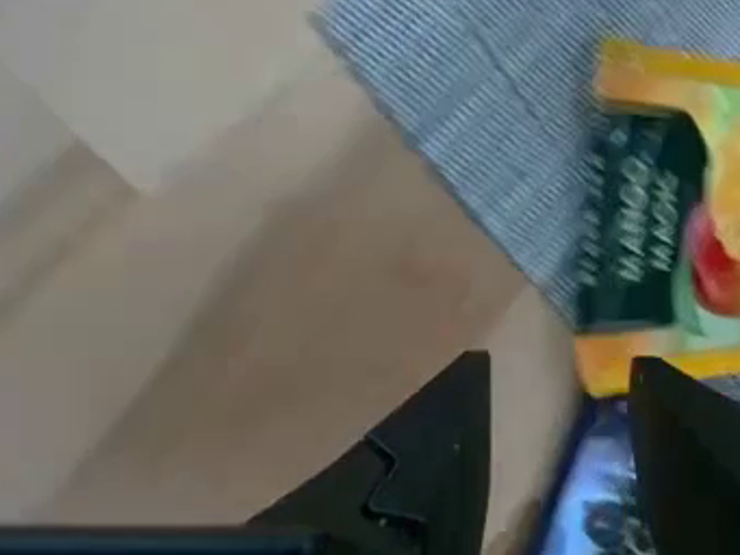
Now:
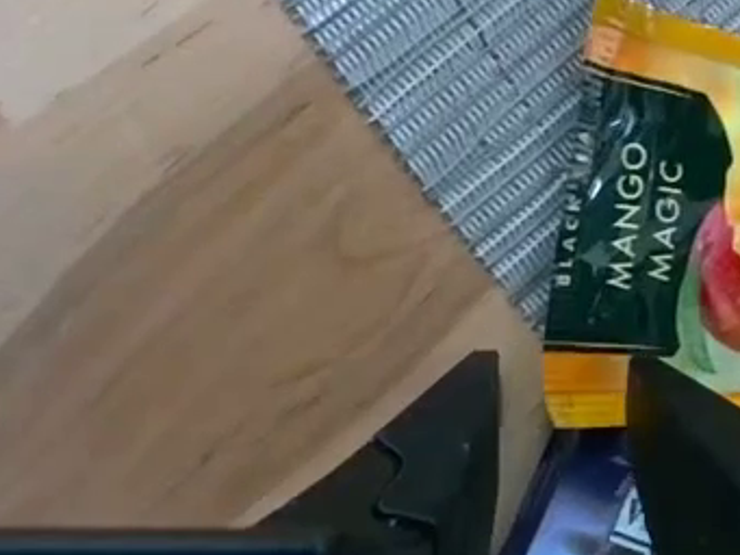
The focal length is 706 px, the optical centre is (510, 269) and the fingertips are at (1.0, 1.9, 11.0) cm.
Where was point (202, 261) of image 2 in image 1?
[303, 285]
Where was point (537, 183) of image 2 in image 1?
[560, 198]
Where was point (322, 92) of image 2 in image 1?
[383, 140]
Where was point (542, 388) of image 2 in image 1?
[573, 361]
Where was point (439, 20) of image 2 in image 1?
[475, 71]
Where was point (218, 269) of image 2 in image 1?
[315, 291]
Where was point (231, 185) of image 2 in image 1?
[319, 222]
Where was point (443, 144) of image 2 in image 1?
[484, 173]
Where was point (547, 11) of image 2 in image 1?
[560, 54]
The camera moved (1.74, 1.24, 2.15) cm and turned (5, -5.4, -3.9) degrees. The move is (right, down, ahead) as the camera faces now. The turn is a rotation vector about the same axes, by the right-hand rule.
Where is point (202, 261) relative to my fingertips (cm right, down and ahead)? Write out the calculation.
Same point in image 1: (303, 285)
Lens distortion: small
Corrected for the turn = (303, 285) rotated by (-5, 5.4, 3.9) degrees = (370, 334)
Parallax in x = 370 − 202 = 168 px
Pixels from centre = 370 − 510 = -140 px
Depth = (focal length × move right − pixels from centre × move ahead) ÷ parallax = (706 × 1.74 − (-140) × 2.15) ÷ 168 = (1228.44 − (-301)) ÷ 168 = 1529.44 ÷ 168 = 9.1 cm
Right of the camera = (x − centre x) × depth ÷ focal length = (202 − 510) × 9.1 ÷ 706 = -4.0 cm
Down from the camera = (y − centre y) × depth ÷ focal length = (261 − 269) × 9.1 ÷ 706 = -0.1 cm
Offset = (right, down, depth) − fingertips = (-4.0, -0.1, 9.1) − (1.0, 1.9, 11.0) = (-5.0, -2.0, -1.9) cm
Would the fingertips close on that exact spot? no
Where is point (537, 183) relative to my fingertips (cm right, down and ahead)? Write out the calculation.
Same point in image 1: (560, 198)
Lens distortion: small
Corrected for the turn = (560, 198) rotated by (-5, 5.4, 3.9) degrees = (630, 265)
Parallax in x = 630 − 537 = 93 px
Pixels from centre = 630 − 510 = 120 px
Depth = (focal length × move right − pixels from centre × move ahead) ÷ parallax = (706 × 1.74 − 120 × 2.15) ÷ 93 = (1228.44 − 258) ÷ 93 = 970.44 ÷ 93 = 10.4 cm
Right of the camera = (x − centre x) × depth ÷ focal length = (537 − 510) × 10.4 ÷ 706 = 0.4 cm
Down from the camera = (y − centre y) × depth ÷ focal length = (183 − 269) × 10.4 ÷ 706 = -1.3 cm
Offset = (right, down, depth) − fingertips = (0.4, -1.3, 10.4) − (1.0, 1.9, 11.0) = (-0.6, -3.2, -0.6) cm
Would the fingertips close on that exact spot? no
